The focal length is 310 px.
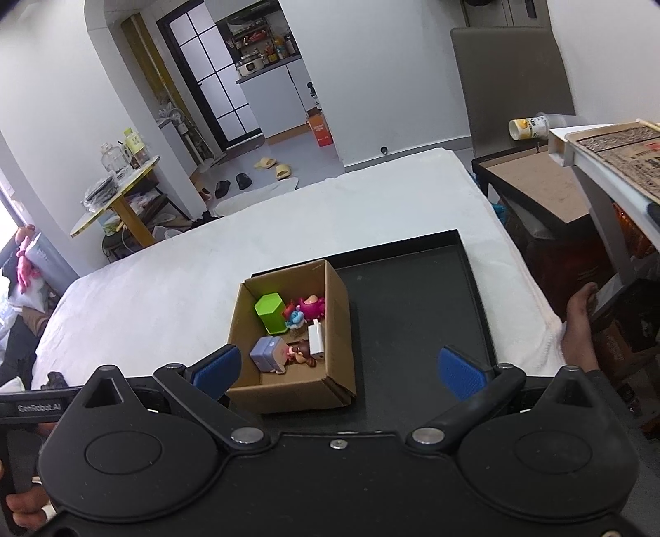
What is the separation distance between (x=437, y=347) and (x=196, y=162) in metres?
3.42

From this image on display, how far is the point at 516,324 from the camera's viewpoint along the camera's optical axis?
1.222 feet

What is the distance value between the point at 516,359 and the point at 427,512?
38.0 cm

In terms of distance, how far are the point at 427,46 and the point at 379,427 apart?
1701 millimetres

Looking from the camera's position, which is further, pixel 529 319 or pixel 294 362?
pixel 294 362

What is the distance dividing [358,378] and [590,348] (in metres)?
0.45

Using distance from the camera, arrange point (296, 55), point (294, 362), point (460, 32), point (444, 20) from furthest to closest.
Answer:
point (296, 55), point (444, 20), point (460, 32), point (294, 362)

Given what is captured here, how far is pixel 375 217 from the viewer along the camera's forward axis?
661 millimetres

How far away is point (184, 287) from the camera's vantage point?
0.74 meters

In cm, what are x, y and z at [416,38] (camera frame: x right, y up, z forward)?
(40.4, 121.9, 122.2)

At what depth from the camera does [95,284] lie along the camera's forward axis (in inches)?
40.32

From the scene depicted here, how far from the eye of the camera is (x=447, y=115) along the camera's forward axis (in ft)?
5.02

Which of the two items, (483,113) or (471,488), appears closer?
(471,488)

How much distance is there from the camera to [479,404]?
0.07m

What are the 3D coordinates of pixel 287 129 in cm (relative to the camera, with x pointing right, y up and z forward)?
(-48.7, 137.4, 270.5)

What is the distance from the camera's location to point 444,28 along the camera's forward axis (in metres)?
1.15

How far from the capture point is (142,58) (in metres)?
2.22

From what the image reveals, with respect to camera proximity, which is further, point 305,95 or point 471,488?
point 305,95

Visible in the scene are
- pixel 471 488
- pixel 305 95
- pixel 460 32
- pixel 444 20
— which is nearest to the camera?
pixel 471 488

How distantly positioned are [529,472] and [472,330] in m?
0.40

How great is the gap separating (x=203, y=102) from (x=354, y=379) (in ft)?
11.61

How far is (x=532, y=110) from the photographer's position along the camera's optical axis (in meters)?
0.69

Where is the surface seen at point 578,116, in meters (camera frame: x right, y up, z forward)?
(0.753, 0.492, 0.647)
